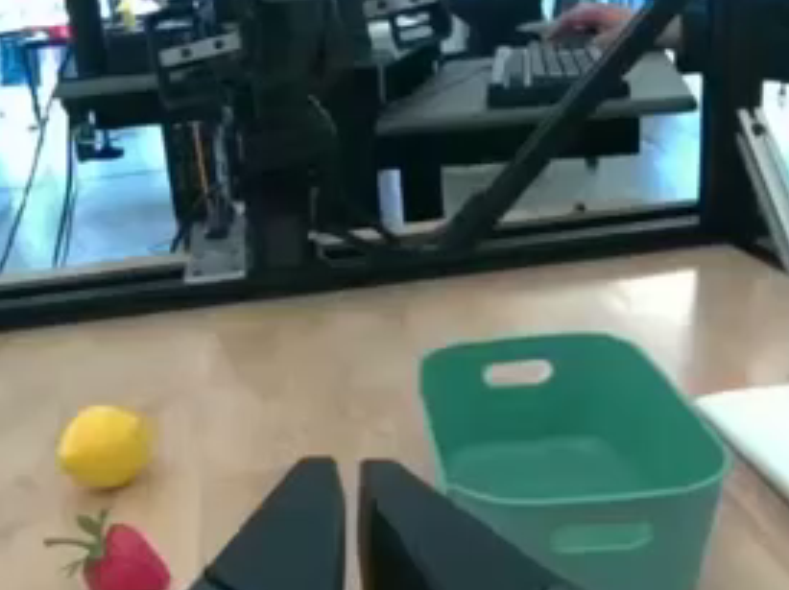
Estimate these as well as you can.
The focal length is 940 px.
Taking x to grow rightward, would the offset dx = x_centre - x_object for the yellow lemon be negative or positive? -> positive
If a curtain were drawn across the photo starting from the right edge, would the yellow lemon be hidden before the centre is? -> no
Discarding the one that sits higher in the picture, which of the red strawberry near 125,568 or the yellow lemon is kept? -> the red strawberry
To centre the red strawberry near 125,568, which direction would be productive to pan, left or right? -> left
